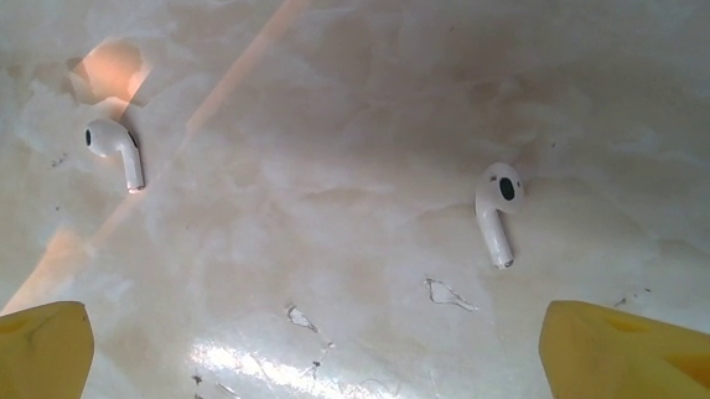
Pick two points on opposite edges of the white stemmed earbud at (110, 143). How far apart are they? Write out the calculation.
Actual size ≈ 3.0 cm
Edges: (89, 122), (143, 175)
Size in pixels = √((143 - 89)² + (175 - 122)²) = 76 px
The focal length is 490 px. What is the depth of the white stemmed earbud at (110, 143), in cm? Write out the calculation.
Distance = focal length × actual size / size in pixels = 490 × 3.0 / 76 = 19.3 cm
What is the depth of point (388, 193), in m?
0.167
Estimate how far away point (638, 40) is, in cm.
14.4
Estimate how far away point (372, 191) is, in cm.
16.9
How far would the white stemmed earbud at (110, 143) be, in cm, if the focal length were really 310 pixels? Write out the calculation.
Distance = focal length × actual size / size in pixels = 310 × 3.0 / 76 = 12.2 cm
